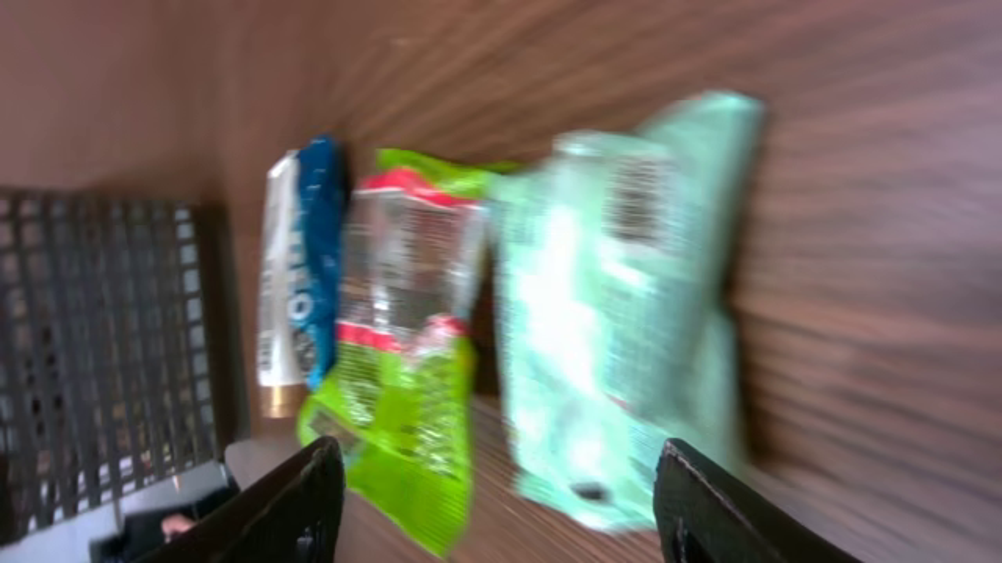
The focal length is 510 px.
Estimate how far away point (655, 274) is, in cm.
13.2
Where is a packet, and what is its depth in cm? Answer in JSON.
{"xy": [617, 218], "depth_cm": 13.6}
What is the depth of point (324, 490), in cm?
8.7
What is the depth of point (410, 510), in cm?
20.7
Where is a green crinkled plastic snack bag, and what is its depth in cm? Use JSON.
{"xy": [387, 404], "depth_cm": 24.0}
